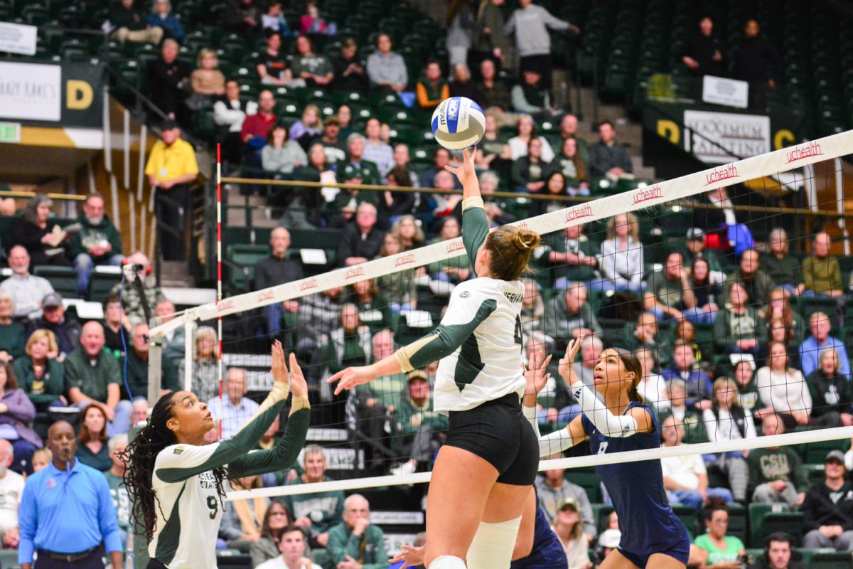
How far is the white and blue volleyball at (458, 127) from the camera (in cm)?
671.1
